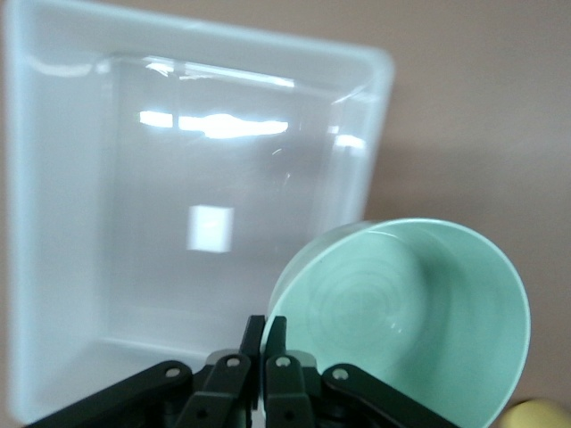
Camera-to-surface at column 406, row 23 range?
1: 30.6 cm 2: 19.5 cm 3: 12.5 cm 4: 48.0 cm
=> 1
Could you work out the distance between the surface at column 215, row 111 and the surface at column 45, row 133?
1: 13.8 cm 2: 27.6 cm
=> 1
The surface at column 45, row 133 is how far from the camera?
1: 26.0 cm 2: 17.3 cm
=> 1
